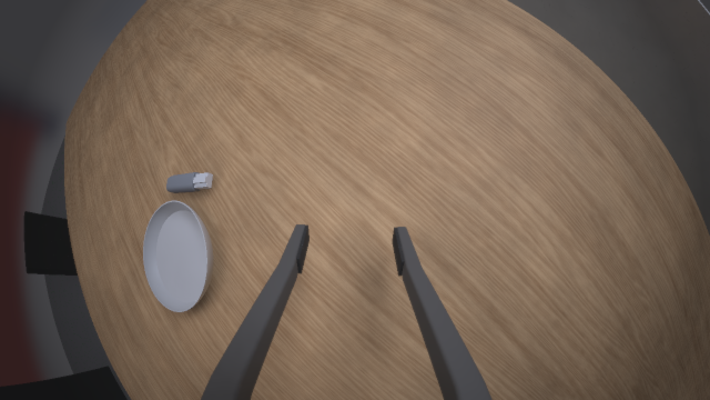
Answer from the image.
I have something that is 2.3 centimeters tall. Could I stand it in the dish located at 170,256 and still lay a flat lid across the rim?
No
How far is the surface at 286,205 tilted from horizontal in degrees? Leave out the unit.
0
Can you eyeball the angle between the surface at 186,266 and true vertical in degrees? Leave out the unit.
90
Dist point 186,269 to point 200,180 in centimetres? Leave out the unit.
7.7
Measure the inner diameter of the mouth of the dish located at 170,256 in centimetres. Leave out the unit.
9.2
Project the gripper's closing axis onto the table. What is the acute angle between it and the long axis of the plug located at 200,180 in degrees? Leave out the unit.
1
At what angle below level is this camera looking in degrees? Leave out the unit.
75
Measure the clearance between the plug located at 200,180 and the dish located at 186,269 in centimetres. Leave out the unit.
1.0
